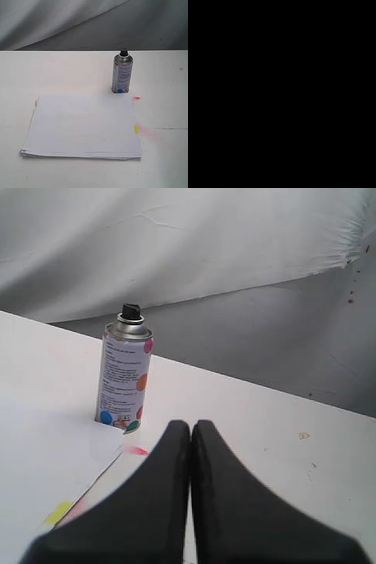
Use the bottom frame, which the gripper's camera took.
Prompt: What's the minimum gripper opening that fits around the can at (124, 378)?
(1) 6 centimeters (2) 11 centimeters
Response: 1

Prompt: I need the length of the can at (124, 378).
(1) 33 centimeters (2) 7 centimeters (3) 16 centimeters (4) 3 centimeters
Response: 3

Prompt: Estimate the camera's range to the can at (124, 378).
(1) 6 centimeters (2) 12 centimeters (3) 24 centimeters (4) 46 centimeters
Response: 4

